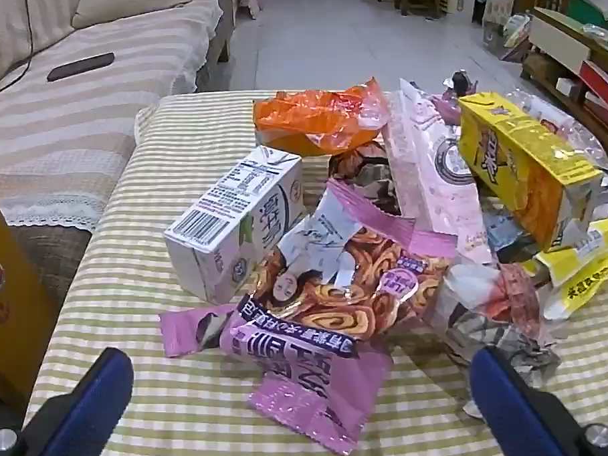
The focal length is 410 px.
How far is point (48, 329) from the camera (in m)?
0.345
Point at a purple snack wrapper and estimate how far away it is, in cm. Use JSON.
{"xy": [319, 350], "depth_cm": 16.7}
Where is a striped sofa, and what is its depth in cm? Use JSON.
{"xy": [93, 109], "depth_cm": 61.9}
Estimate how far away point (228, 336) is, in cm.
18.9
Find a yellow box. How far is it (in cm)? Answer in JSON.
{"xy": [526, 162], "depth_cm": 22.9}
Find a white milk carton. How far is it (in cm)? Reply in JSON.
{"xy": [232, 222], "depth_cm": 24.0}
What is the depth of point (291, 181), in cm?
28.8
